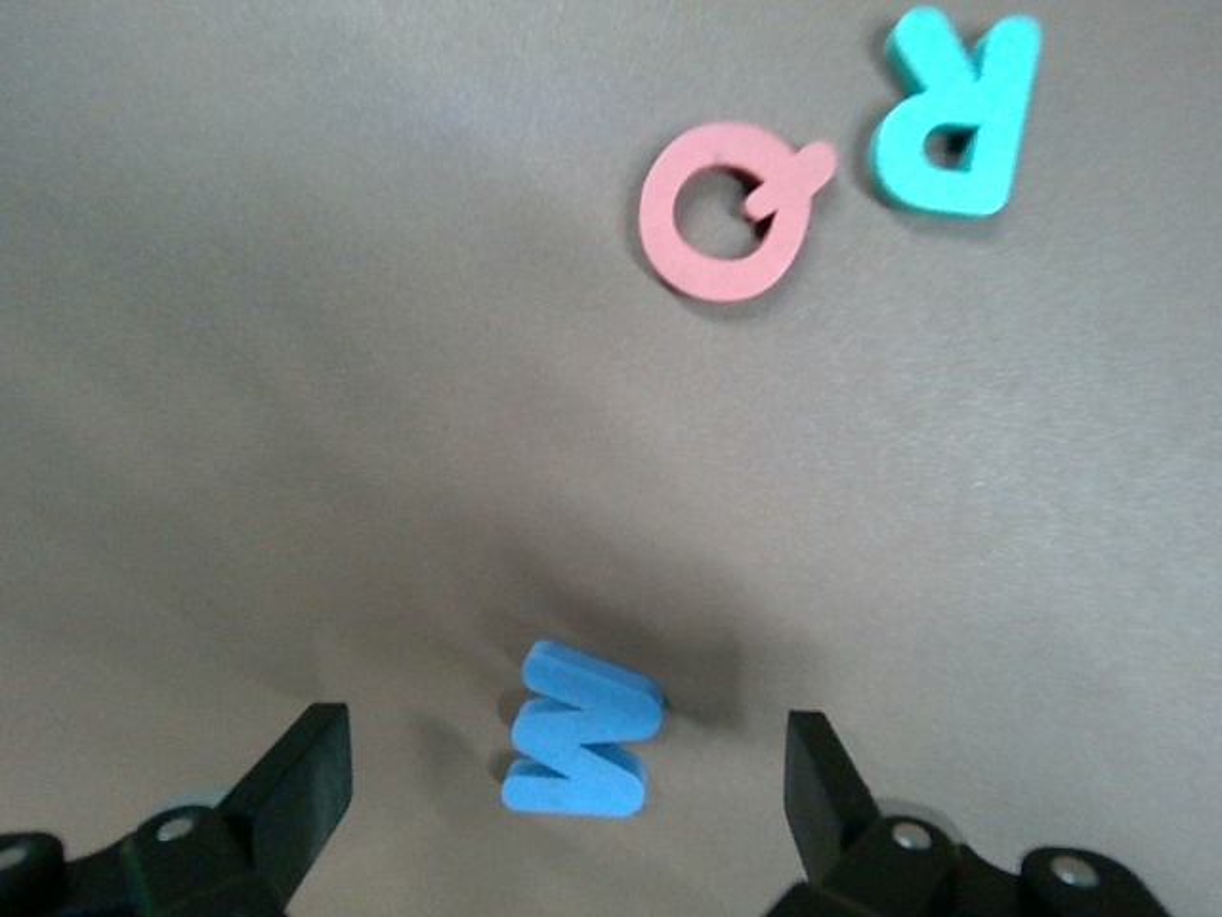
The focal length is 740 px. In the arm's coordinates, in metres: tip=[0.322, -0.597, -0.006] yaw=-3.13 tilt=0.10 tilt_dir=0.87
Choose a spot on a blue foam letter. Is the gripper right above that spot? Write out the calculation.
Blue foam letter: at (978, 96)
Going straight down, the gripper lands at: (570, 746)
Error right in the picture ≈ 0.080 m
Error up in the picture ≈ 0.130 m
Picture right, in the arm's axes = (cos(yaw), sin(yaw)) = (cos(-3.13), sin(-3.13)) = (-1.000, -0.012)
Picture up, in the arm's axes = (-sin(yaw), cos(yaw)) = (0.012, -1.000)
Move = error right * picture right + error up * picture up = 0.080 * (-1.000, -0.012) + 0.130 * (0.012, -1.000) = (-0.078, -0.131) m
Goal = tip + move = (0.322, -0.597) + (-0.078, -0.131) = (0.244, -0.728) m
Distance to move = sqrt((-0.078)^2 + (-0.131)^2) = 0.152 m
Lined up (within 0.02 m)? 0.152 >= 0.02, so no
